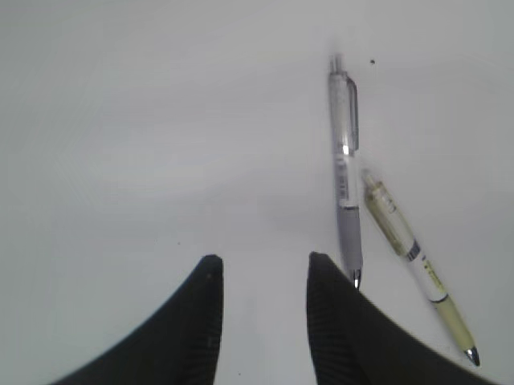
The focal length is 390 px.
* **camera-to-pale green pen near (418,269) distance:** 9.8 in.
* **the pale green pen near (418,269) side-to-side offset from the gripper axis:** Right 3.8 in.
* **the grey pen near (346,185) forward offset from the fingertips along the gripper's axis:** 4.8 in.
